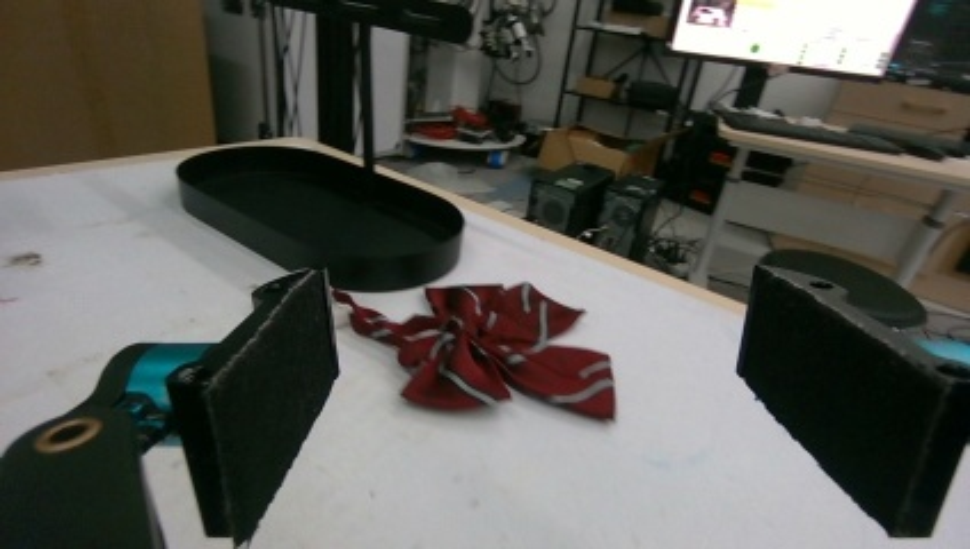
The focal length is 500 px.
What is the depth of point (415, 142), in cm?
293.2
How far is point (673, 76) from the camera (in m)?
3.027
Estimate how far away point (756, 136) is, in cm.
125.8
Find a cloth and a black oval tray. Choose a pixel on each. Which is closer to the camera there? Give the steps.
Cloth: at (476, 348), depth: about 29.4 cm
Black oval tray: at (319, 213), depth: about 47.2 cm
Comparison: 29.4 < 47.2
Closer to the camera: cloth
